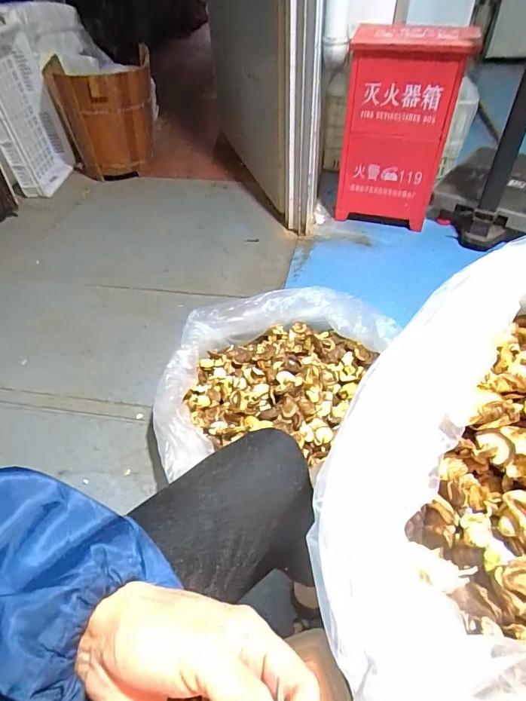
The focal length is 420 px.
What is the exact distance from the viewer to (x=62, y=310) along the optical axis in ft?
4.451

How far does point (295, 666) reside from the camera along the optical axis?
8.40 inches

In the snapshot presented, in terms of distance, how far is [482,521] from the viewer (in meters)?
0.329

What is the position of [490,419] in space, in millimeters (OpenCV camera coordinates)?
(183, 56, 341)

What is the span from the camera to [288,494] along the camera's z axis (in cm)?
39.9

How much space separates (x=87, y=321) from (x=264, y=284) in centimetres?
56.4

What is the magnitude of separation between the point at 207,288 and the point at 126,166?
960 mm

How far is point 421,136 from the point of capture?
4.281 ft

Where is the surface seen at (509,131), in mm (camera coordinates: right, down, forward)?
(662, -589, 1141)

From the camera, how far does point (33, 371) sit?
114.7cm

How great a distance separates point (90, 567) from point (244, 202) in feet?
5.469

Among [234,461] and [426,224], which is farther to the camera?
[426,224]

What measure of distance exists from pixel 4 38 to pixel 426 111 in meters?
1.717

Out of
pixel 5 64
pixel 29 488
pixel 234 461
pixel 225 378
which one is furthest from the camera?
pixel 5 64

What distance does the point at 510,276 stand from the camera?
0.427m

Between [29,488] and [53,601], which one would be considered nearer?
[53,601]

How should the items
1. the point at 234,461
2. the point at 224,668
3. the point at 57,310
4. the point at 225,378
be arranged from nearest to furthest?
the point at 224,668
the point at 234,461
the point at 225,378
the point at 57,310

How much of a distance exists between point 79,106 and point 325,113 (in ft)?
3.243

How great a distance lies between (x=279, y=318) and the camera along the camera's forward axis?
1066mm

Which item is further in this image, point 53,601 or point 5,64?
point 5,64

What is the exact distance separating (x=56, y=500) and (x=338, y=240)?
4.480 ft

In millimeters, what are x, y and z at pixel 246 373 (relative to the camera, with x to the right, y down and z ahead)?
(-39, 53, 978)

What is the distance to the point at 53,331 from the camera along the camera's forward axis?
51.58 inches
